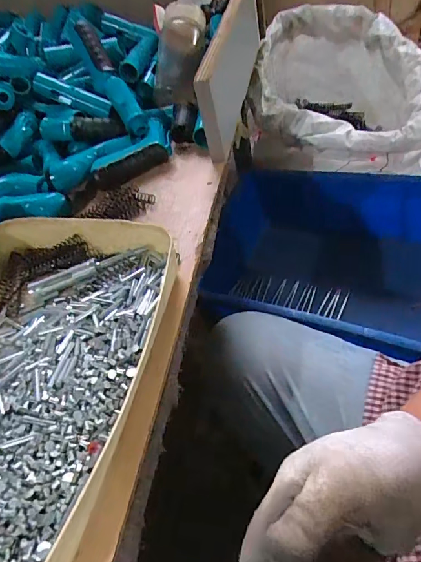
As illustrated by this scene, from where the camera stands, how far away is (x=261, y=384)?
0.464 metres

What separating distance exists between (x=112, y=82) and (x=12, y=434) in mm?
468

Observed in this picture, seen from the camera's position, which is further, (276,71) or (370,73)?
(276,71)

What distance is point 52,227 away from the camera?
1.444 ft

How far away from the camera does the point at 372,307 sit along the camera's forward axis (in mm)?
667

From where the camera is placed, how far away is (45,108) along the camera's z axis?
2.032 ft

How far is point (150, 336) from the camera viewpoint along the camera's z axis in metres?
0.337

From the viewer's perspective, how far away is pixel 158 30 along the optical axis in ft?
2.130

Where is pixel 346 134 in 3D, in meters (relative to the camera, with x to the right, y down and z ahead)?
(0.211, -0.227, 0.624)

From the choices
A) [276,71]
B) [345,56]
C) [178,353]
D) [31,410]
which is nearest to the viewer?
[31,410]

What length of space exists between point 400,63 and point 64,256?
0.616 metres

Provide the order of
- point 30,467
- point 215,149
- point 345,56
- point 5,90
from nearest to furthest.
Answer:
1. point 30,467
2. point 215,149
3. point 5,90
4. point 345,56

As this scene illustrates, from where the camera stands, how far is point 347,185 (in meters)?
0.677

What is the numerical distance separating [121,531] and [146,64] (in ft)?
2.144

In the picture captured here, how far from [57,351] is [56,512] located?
135 mm

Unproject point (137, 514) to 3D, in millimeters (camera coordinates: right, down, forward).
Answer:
(-53, 168, 291)

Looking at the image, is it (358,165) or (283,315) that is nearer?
(283,315)

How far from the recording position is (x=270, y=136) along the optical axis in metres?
0.771

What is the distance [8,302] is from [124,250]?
0.134m

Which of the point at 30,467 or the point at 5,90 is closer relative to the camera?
the point at 30,467

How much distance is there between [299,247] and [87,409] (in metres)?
0.654

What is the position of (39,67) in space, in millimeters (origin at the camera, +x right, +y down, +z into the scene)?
(-266, -331, 632)

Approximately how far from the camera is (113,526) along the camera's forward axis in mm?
278
